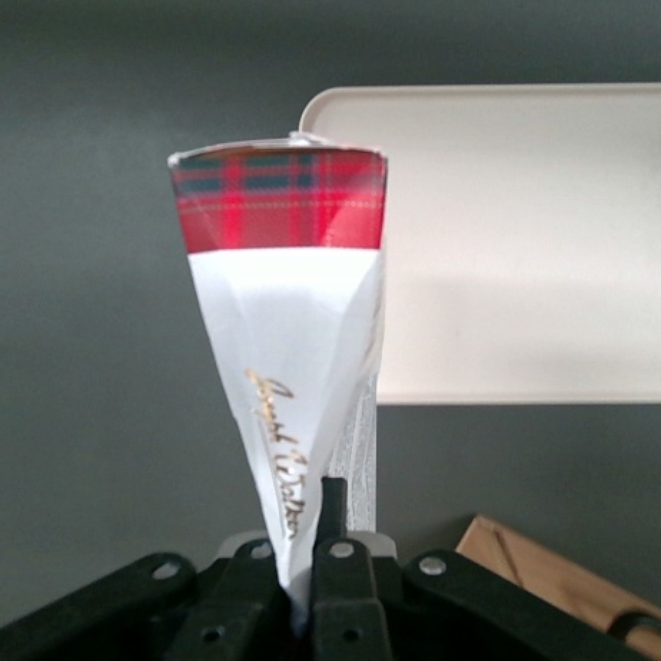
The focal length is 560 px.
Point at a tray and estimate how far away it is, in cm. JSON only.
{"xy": [562, 246], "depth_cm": 46.9}
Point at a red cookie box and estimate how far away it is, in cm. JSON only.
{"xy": [284, 319], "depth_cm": 11.2}
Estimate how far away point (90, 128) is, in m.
0.471
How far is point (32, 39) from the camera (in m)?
0.462
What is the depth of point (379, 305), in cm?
12.8
